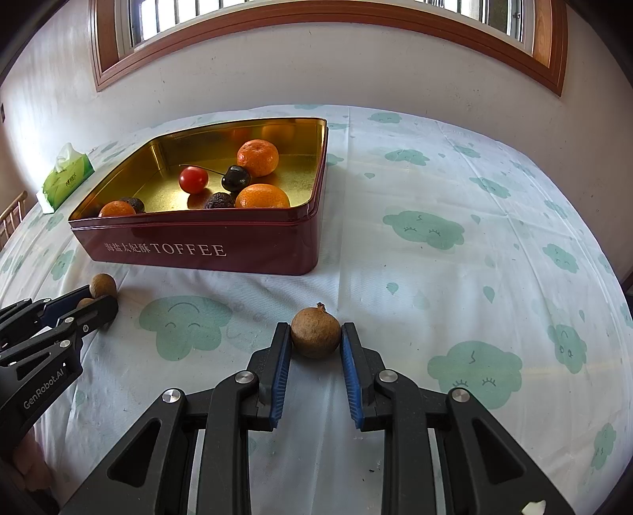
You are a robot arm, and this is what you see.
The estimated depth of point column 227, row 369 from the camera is 116 mm.
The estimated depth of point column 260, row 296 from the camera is 146 mm.
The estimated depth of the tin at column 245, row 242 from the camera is 136 mm.
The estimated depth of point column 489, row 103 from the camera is 399 mm.
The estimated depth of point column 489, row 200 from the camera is 220 mm.
